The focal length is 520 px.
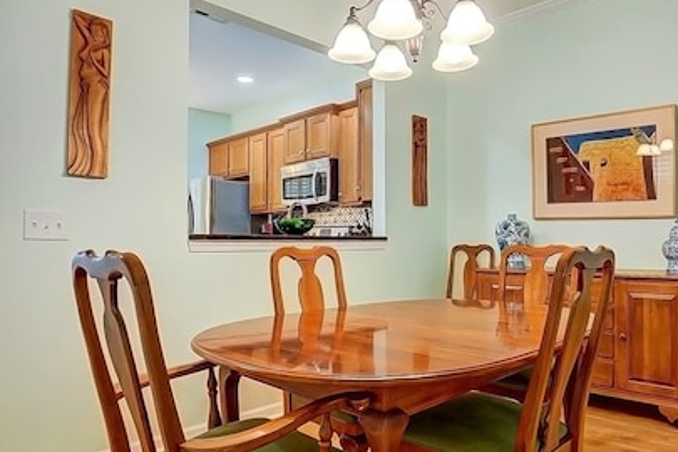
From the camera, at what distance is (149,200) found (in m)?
2.59

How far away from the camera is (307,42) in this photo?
3.33 meters

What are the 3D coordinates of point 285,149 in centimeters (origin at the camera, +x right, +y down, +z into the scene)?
(-54, -79, 548)

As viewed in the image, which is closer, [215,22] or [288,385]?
[288,385]

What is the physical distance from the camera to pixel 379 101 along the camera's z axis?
3803 mm

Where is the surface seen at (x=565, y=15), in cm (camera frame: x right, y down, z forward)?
(161, -149, 362)

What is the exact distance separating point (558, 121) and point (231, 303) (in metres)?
2.56

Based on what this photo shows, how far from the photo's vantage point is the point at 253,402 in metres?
3.02

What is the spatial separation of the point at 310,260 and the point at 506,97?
239 centimetres

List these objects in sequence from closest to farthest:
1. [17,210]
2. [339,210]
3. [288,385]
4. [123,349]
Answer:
[123,349] < [288,385] < [17,210] < [339,210]

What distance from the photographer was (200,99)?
20.2 feet

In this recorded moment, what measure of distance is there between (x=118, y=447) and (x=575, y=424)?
4.18 ft

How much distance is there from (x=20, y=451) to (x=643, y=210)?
11.7ft

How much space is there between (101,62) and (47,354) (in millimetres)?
1300

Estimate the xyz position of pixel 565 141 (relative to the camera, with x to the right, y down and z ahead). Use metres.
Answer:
(1.59, -0.59, 3.56)

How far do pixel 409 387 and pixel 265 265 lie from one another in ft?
6.40

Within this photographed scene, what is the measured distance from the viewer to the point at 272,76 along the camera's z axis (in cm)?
526

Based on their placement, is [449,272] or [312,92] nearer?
[449,272]

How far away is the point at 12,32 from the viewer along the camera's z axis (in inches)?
87.9

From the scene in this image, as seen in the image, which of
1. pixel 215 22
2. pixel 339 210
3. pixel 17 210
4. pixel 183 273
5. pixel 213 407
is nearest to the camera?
pixel 213 407

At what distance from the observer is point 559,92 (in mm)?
3628

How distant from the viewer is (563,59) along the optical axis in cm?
362

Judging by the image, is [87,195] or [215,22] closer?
[87,195]
